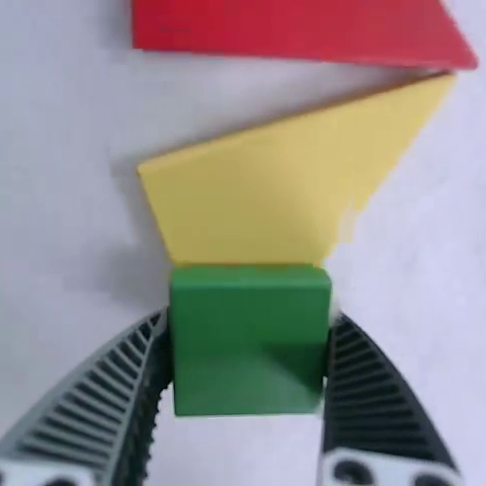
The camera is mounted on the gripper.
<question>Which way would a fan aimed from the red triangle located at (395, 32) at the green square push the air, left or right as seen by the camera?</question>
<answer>left</answer>
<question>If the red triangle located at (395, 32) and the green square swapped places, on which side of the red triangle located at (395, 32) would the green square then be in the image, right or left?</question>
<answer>right</answer>
